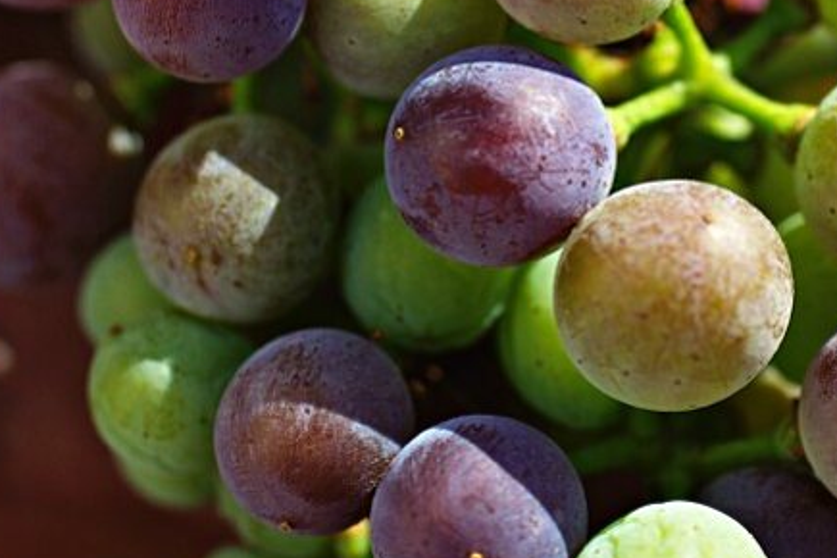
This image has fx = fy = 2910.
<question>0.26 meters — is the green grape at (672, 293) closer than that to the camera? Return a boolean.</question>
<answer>True</answer>
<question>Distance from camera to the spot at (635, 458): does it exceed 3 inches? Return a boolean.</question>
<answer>True</answer>
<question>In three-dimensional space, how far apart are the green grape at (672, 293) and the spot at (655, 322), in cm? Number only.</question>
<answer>0.2</answer>
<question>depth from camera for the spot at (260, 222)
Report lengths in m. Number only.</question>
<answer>0.166</answer>
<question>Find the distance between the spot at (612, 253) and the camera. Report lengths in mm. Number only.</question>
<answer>153</answer>
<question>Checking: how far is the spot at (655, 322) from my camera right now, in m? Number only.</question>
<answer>0.152</answer>
